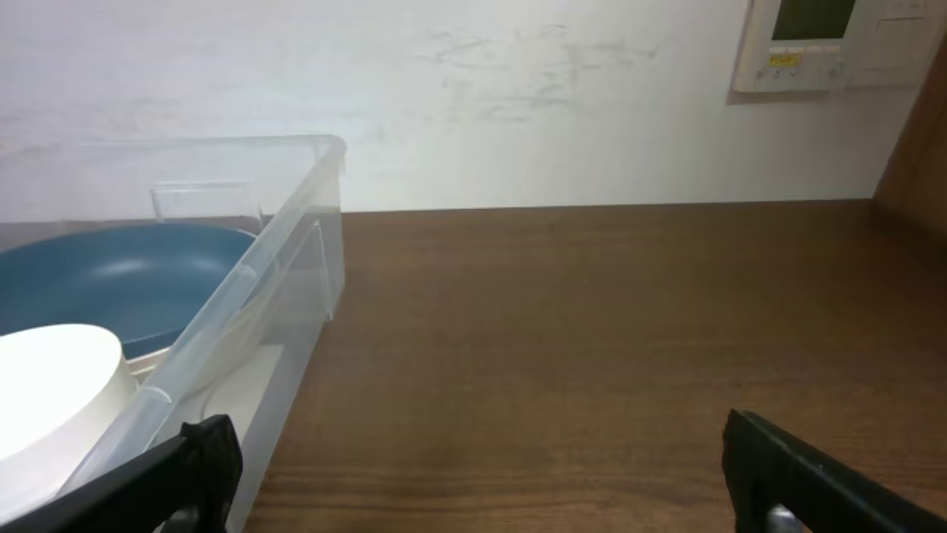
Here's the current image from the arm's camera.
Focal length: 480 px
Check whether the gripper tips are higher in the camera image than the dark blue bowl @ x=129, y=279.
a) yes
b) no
b)
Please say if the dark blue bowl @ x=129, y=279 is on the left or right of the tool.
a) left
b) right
a)
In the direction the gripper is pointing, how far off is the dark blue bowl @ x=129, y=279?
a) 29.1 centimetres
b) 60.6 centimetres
a)
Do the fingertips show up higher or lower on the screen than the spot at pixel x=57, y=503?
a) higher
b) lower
a)
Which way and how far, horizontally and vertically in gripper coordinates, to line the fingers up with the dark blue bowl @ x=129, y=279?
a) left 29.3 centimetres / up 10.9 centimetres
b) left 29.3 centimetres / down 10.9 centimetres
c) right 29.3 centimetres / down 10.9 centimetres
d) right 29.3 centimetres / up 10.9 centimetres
b)
